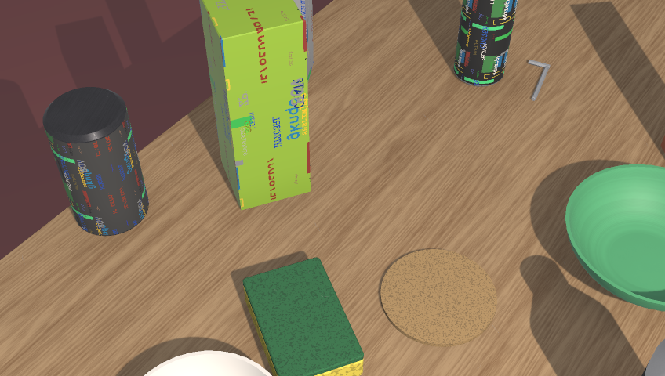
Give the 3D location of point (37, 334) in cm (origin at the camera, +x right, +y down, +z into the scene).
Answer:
(-23.6, 11.7, 67.3)

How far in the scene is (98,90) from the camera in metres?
0.69

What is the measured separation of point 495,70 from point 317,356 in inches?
15.17

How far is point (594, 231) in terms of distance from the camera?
2.407 feet

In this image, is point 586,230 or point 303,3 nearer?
point 586,230

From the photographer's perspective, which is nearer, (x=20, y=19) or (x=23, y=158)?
(x=23, y=158)

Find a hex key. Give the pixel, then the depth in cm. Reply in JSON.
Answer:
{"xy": [542, 76], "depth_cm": 88.5}

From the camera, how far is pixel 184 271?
0.72m

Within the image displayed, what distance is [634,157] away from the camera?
80.9 centimetres

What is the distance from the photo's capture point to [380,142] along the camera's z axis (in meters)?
0.82

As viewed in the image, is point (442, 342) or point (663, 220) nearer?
point (442, 342)

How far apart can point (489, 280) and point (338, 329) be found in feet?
0.48

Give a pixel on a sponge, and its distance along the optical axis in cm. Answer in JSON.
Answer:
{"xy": [302, 322], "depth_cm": 64.7}

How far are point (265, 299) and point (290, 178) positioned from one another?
0.445ft

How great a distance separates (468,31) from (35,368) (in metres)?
0.50

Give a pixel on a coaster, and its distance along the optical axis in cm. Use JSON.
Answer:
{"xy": [438, 298], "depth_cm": 69.2}

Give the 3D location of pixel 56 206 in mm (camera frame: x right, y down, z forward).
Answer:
(-630, 42, 1916)

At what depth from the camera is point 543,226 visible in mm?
750

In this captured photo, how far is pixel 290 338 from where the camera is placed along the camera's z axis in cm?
63.7

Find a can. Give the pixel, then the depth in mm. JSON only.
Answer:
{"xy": [97, 160], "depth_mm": 671}

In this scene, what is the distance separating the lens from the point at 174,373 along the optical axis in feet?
2.03
